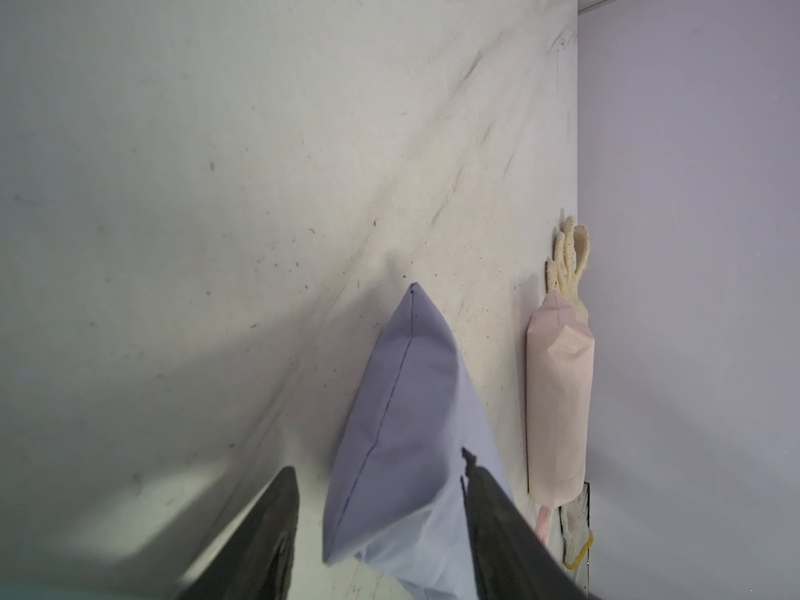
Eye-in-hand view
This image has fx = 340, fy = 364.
<question>Would turning the camera left reduce the error in centring the smooth pale pink fabric roll?</question>
<answer>no</answer>
<question>Suppose a sound pulse were emitted from the camera. Which would it hit sooner, the lilac fabric pouch or the smooth pale pink fabric roll?</question>
<answer>the lilac fabric pouch</answer>
<question>If someone slid the smooth pale pink fabric roll farther out on the gripper's same side, would it move left or right as seen by the camera?</question>
<answer>right</answer>
<question>If a depth map placed the lilac fabric pouch at the distance where the smooth pale pink fabric roll really is, would the mapped distance for the lilac fabric pouch be too high or too low?</question>
<answer>too high</answer>
